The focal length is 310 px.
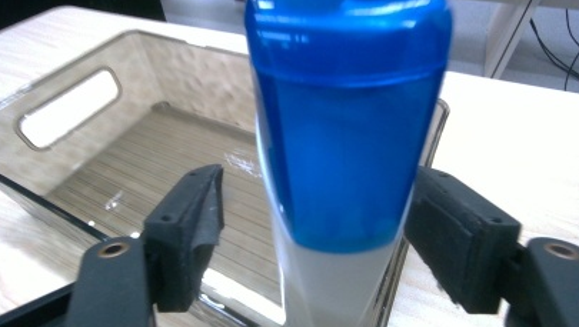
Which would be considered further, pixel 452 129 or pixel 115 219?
pixel 452 129

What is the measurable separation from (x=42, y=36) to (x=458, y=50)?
163.1 cm

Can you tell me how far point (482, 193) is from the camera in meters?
0.23

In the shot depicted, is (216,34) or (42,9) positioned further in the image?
(42,9)

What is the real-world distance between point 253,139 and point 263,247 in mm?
106

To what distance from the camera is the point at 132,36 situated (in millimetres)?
264

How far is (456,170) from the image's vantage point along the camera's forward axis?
0.24 meters

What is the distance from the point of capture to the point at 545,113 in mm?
285

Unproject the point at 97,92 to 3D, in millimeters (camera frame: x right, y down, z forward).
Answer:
(-214, -80, 343)

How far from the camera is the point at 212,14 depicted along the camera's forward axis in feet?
6.43

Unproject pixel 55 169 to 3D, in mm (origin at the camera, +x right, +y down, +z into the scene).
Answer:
(-186, 5, 243)

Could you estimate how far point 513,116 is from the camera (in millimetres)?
285

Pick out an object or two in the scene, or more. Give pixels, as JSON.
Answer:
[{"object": "blue bottle", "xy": [345, 127]}]

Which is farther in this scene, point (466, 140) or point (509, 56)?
point (509, 56)

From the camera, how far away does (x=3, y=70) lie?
384mm

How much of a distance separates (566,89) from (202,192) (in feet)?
5.55

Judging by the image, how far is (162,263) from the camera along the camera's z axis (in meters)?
0.07

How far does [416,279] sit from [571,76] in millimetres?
1664
